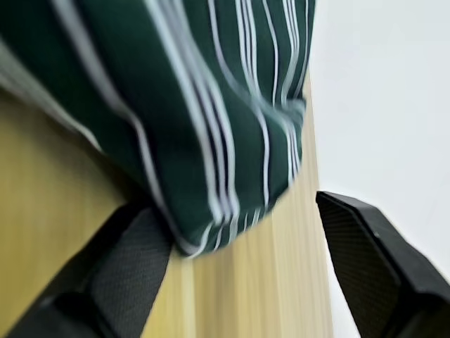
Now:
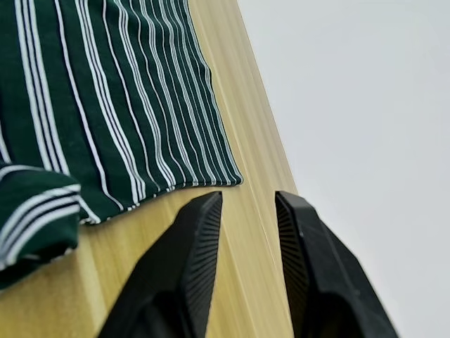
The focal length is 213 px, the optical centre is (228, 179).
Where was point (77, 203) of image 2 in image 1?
moved
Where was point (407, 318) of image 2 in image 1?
out of view
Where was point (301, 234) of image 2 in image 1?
on the gripper
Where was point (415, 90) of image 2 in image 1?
out of view
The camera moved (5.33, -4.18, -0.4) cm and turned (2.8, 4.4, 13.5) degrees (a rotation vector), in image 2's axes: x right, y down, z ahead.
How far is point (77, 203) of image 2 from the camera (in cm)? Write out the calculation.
In image 1: it moved, so can't triangulate
Estimated depth ≈ 9.2 cm
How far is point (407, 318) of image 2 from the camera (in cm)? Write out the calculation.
In image 1: out of view, so can't triangulate
Estimated depth ≈ 55.0 cm
